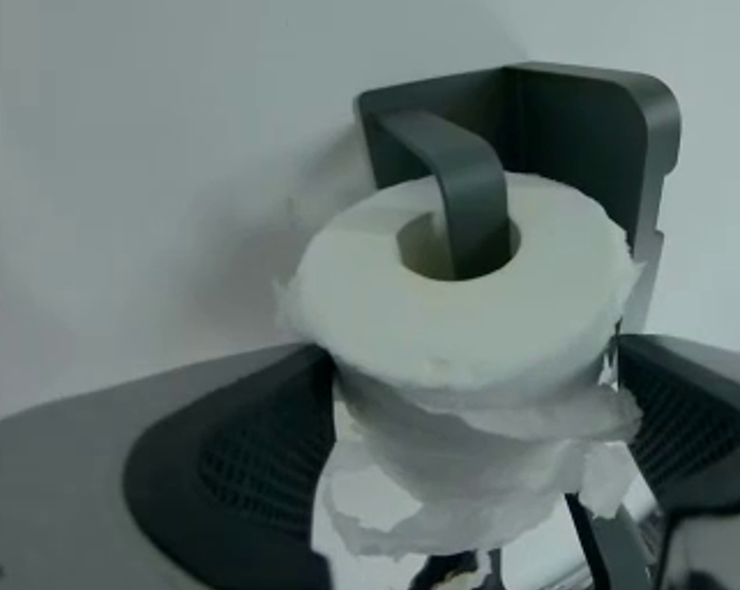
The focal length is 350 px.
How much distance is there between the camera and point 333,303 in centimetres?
8.1

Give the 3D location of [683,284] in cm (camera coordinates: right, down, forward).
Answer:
(39.3, 1.7, 34.1)

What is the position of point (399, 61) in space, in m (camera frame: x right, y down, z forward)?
(0.009, -0.109, 0.141)

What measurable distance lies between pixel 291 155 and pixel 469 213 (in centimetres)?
11.2

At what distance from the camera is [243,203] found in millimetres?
174

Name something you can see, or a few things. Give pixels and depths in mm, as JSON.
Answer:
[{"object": "roll", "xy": [459, 296], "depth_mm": 72}]

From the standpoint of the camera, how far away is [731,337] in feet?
1.941

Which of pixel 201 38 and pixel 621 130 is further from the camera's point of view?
pixel 201 38

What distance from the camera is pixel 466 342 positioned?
0.065 m

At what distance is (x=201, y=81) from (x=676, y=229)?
41.7 centimetres

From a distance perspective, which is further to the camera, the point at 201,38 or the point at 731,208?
the point at 731,208

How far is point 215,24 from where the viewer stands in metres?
0.121

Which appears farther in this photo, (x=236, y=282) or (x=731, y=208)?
(x=731, y=208)

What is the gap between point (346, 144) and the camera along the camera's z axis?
0.536 ft

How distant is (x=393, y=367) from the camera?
0.221 ft

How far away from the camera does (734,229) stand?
1.041 feet

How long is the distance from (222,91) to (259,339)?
0.142 metres

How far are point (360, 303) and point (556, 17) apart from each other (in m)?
0.191
